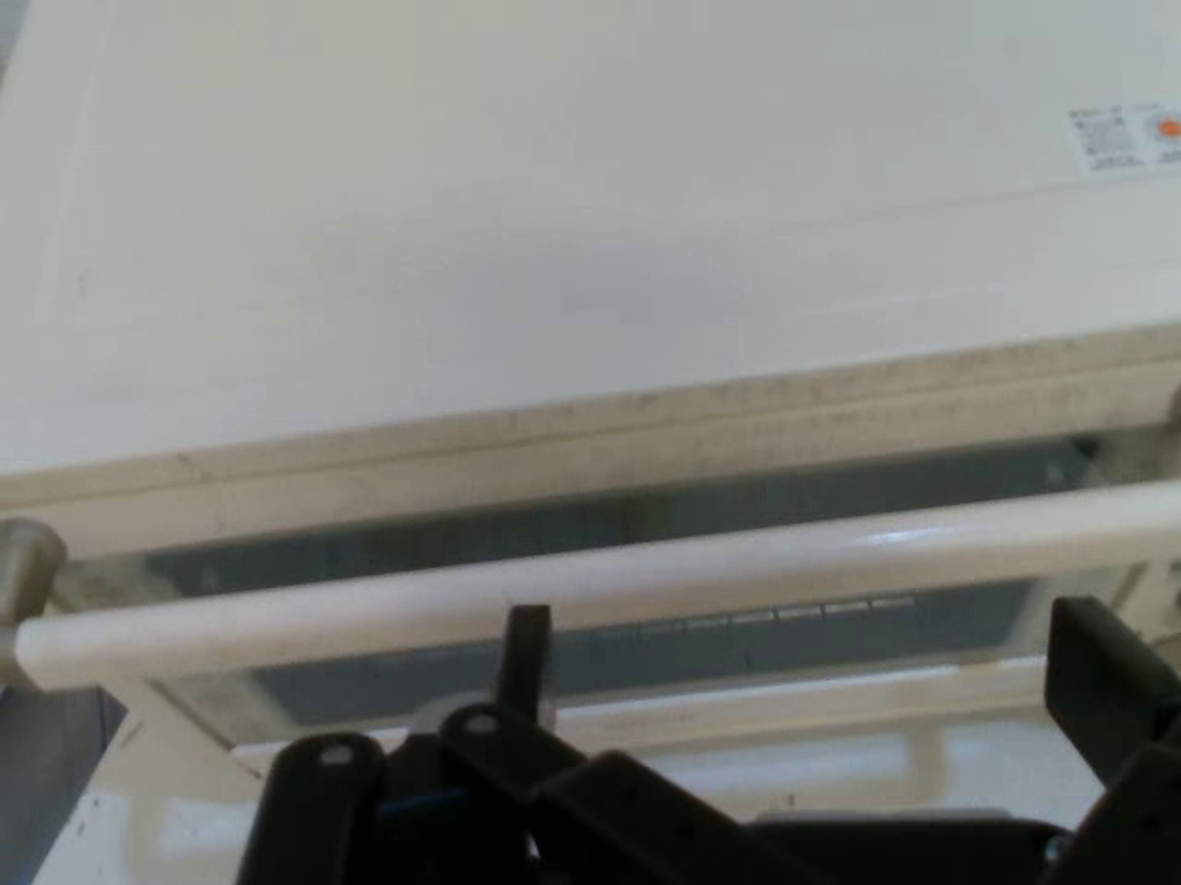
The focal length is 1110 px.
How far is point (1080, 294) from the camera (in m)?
0.33
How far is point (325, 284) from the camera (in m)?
0.36
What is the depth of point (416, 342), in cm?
34.3
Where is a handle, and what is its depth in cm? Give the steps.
Pixel: (611, 587)
Edge pixels: (592, 551), (601, 625)
Apparent size = √((601 - 592)² + (625 - 551)²) = 75 px
Physical size ≈ 2.1 cm
Distance from the camera = focal length × physical size / apparent size = 1110 × 2.1 / 75 = 31.1 cm
